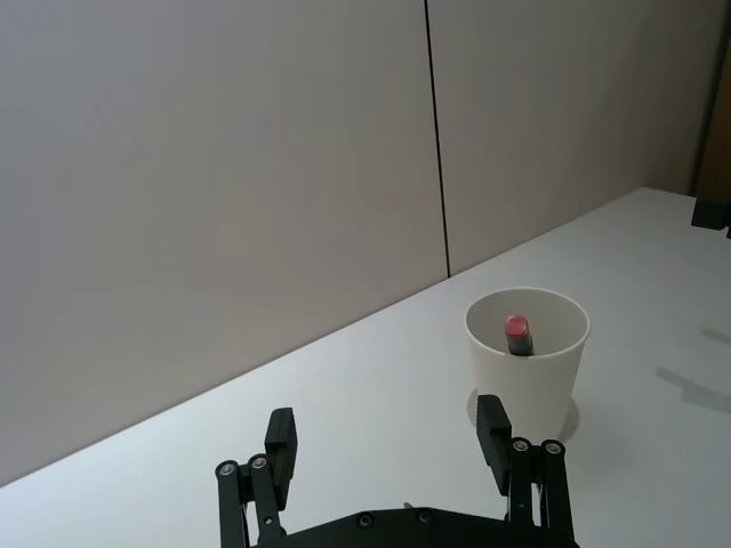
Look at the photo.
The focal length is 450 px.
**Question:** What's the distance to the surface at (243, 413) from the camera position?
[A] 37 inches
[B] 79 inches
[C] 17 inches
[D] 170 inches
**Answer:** C

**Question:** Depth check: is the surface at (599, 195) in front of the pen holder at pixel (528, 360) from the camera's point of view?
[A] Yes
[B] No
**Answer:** B

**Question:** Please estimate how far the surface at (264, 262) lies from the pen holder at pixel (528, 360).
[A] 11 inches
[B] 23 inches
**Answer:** A

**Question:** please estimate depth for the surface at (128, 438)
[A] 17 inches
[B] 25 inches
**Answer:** A

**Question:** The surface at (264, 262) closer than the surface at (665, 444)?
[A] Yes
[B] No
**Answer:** B

